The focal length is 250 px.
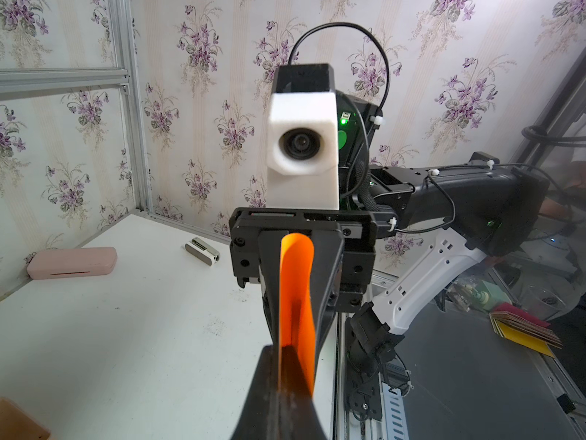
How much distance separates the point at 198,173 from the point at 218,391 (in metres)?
0.588

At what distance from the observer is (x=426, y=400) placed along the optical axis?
52.5cm

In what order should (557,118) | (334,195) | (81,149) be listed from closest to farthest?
(334,195), (557,118), (81,149)

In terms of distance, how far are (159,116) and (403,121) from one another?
27.40 inches

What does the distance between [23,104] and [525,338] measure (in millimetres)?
1310

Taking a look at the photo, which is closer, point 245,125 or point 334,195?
point 334,195

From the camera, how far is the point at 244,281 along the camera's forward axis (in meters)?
0.180

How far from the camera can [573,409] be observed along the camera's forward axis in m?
0.574

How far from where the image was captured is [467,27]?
52.4 centimetres

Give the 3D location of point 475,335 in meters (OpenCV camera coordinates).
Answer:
(0.497, 0.293, 0.700)

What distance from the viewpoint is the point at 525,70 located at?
0.534 meters

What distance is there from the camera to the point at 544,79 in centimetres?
53.2

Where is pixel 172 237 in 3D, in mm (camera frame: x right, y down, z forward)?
(-373, 51, 743)

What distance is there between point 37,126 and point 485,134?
40.03 inches

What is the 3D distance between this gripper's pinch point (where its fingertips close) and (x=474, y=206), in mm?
334

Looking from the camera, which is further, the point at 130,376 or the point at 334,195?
the point at 130,376

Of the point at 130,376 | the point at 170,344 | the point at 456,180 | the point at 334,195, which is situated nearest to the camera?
the point at 334,195

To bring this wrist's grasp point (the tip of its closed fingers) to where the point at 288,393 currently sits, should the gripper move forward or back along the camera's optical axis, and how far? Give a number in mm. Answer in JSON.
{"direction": "back", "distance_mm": 27}

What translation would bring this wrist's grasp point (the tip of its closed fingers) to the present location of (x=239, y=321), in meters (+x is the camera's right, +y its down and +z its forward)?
(-0.122, 0.171, 0.475)

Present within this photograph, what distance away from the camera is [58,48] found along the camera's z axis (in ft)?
1.668

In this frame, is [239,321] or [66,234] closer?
[239,321]

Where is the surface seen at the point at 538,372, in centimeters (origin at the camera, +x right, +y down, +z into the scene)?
(61.5, 35.7, 65.2)

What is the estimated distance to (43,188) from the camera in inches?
21.62

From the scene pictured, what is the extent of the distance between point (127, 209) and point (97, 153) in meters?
0.213

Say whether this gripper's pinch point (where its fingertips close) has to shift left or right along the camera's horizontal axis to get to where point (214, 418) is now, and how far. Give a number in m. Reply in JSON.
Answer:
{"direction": "left", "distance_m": 0.130}

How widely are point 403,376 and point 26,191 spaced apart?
902 mm

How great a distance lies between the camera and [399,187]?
0.247 metres
